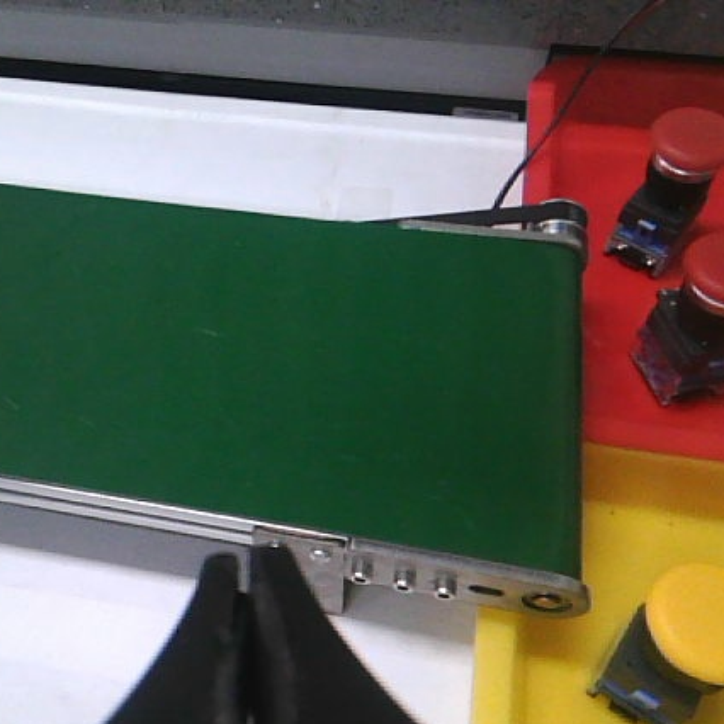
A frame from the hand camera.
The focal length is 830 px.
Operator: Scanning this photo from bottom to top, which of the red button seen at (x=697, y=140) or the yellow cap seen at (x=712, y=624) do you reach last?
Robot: the red button
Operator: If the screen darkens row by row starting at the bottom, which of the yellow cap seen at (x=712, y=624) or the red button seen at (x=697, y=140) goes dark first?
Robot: the yellow cap
